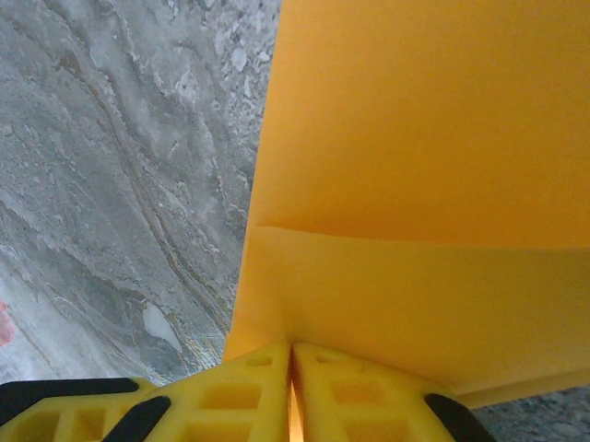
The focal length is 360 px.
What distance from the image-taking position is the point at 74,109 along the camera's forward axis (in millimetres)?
112

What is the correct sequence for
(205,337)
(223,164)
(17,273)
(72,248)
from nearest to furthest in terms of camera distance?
1. (223,164)
2. (205,337)
3. (72,248)
4. (17,273)

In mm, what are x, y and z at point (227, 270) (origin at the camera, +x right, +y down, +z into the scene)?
(-19, 13, 97)

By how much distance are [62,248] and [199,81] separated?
4.94 inches

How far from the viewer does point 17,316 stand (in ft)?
0.856

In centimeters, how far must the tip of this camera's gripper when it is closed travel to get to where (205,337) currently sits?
3.9

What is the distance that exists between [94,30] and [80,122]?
31mm

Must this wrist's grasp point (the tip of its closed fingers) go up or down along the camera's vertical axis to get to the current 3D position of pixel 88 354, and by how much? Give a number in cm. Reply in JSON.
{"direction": "down", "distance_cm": 3.8}

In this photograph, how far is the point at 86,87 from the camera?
104mm

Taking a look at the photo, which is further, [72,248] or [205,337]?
[72,248]

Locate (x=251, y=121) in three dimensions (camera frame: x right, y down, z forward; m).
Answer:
(-0.009, -0.021, 0.074)

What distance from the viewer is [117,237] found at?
0.126 m

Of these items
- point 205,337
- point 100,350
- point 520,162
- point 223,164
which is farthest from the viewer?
point 100,350

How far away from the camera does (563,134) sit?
4.6cm

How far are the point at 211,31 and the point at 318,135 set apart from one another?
0.031 meters

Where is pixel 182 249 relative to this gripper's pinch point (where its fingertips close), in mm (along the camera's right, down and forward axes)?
(-34, -27, 12)

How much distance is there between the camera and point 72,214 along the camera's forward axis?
0.464 feet

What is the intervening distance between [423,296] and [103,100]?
3.86 inches

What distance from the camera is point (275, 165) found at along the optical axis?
0.074 metres

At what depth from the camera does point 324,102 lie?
0.063 m

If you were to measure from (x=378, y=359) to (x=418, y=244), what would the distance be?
2.8 cm

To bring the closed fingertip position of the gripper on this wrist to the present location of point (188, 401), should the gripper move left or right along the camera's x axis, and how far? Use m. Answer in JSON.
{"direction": "left", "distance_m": 0.020}

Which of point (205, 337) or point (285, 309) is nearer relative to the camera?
point (285, 309)

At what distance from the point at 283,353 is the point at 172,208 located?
0.050 meters

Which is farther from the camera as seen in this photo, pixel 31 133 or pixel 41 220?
pixel 41 220

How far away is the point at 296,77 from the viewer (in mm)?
64

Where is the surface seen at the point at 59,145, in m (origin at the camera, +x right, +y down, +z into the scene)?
(-0.084, -0.027, 0.126)
